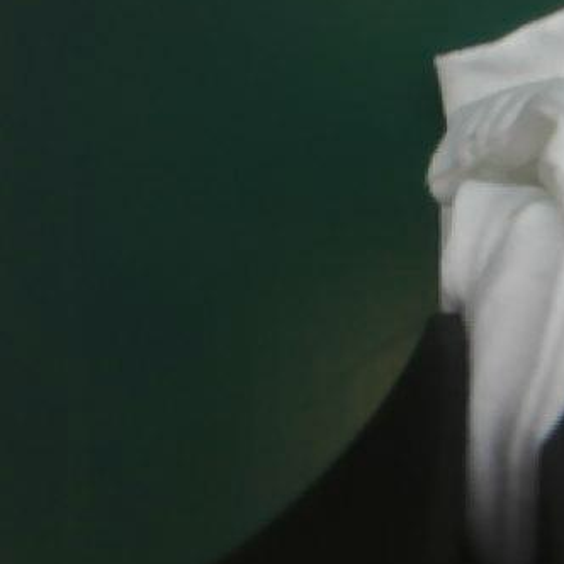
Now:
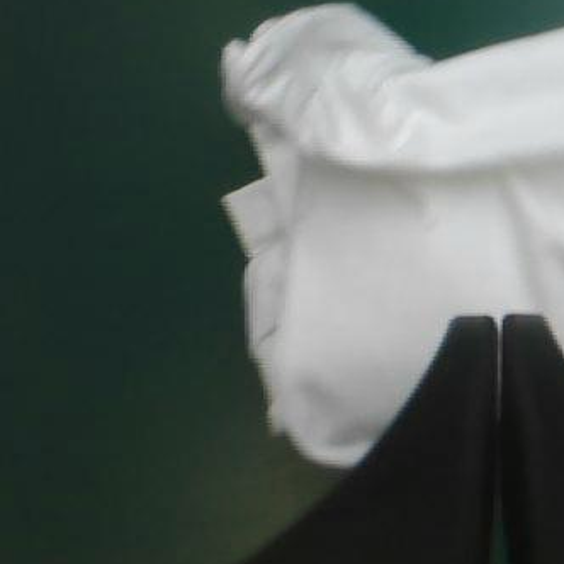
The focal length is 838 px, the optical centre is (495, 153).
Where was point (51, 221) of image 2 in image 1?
[211, 106]
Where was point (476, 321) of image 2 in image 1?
on the gripper
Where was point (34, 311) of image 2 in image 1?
[192, 217]
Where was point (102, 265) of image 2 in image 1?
[274, 165]
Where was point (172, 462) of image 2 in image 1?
[360, 421]
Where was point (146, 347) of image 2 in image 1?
[329, 273]
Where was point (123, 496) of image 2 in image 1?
[299, 456]
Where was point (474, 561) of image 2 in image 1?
on the gripper
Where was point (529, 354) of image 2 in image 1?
on the gripper
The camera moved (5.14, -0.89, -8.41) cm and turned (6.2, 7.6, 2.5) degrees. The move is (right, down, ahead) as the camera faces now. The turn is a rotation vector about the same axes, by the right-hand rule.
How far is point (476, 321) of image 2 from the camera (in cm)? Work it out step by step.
In image 1: it moves with the camera, so can't triangulate
Depth by eye ~ 11.4 cm
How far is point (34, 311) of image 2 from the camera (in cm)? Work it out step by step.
In image 1: (192, 217)
Lens distortion: too large to triangulate
Depth by eye ~ 32.2 cm
